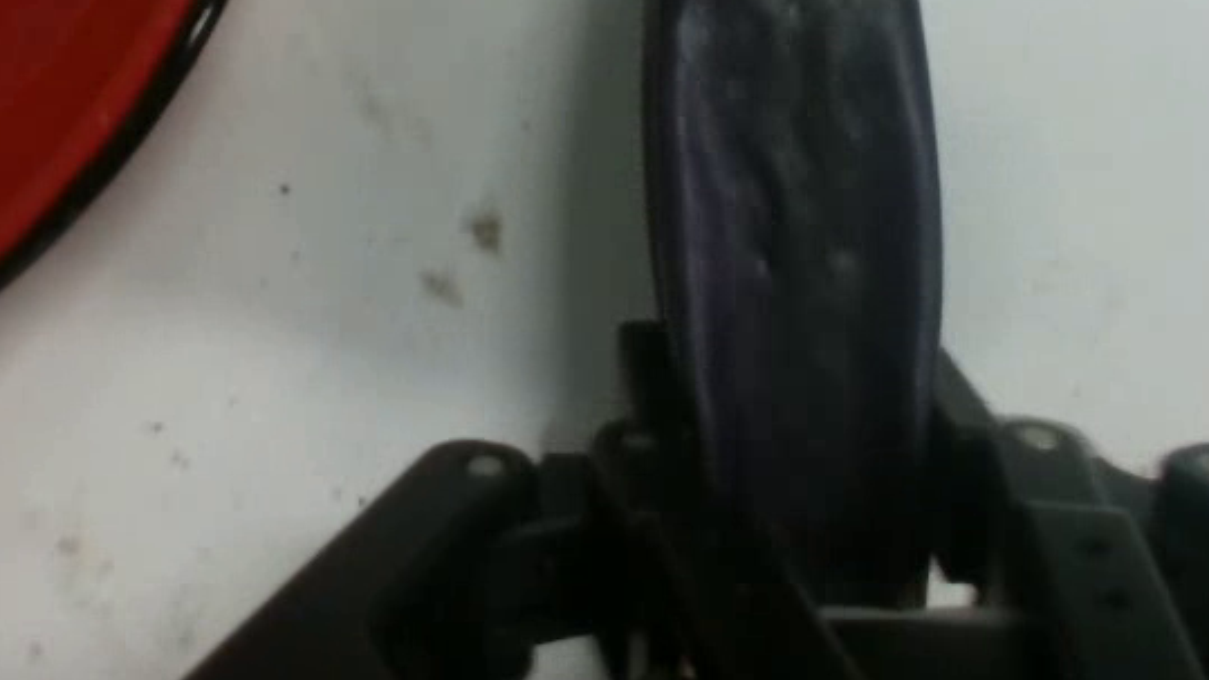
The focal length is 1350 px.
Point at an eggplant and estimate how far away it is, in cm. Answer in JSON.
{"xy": [792, 176], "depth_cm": 15.6}
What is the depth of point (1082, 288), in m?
0.228
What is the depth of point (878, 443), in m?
0.152
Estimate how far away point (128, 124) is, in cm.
19.9
